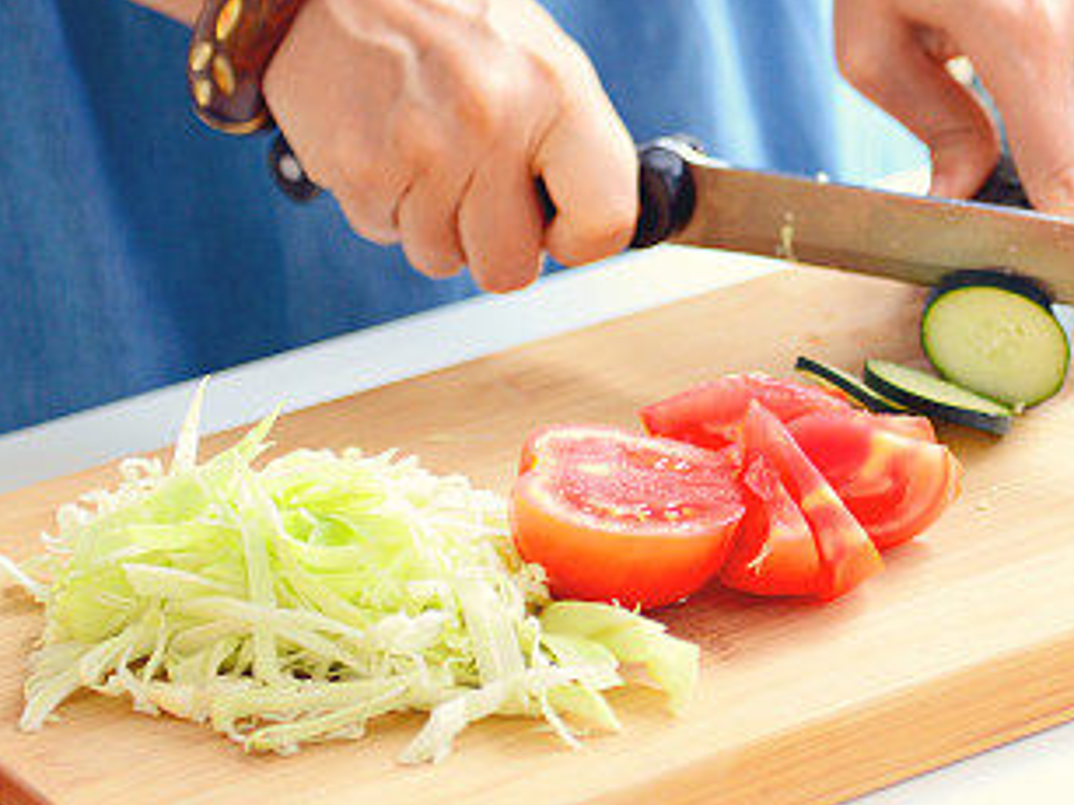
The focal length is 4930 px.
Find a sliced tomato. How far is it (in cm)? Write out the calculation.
Location: (624, 516)
Edge pixels: (512, 498), (736, 526)
Apparent size = sqrt((736 - 512)^2 + (526 - 498)^2) = 226 px
Real size: about 5.8 cm
Distance from the camera = focal length * real size / apparent size = 4930 * 5.8 / 226 = 126.5 cm
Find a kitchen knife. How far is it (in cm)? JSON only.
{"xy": [907, 236], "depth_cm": 139.7}
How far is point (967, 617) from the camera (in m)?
1.269
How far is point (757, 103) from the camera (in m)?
1.673
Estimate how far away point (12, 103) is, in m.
1.523
